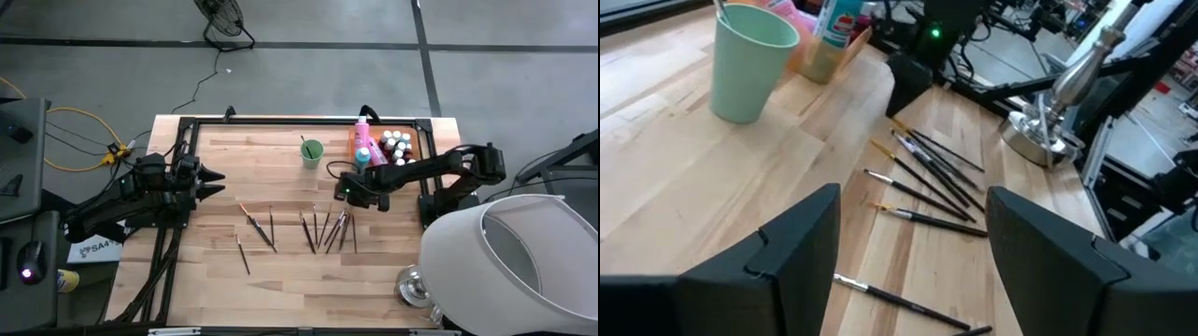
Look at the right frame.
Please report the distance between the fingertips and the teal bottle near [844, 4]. Looks like 434 millimetres.
